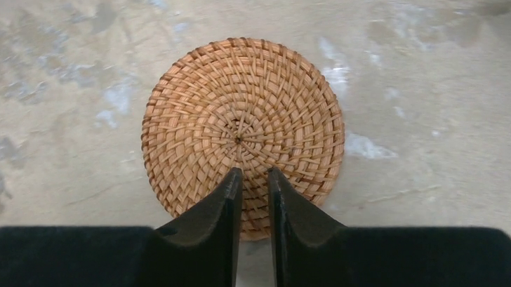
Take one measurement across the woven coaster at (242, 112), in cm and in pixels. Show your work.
Physical size ~ 10.6 cm
Edge pixels: (147, 105), (339, 167)
Size in pixels = sqrt((339 - 147)**2 + (167 - 105)**2) = 202 px
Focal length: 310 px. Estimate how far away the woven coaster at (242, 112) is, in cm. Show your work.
Distance = focal length * physical size / size in pixels = 310 * 10.6 / 202 = 16.3 cm
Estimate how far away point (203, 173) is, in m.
0.16
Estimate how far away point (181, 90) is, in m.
0.16
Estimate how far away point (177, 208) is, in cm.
15.6
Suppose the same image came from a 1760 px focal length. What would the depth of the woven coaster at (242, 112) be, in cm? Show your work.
Distance = focal length * physical size / size in pixels = 1760 * 10.6 / 202 = 92.4 cm
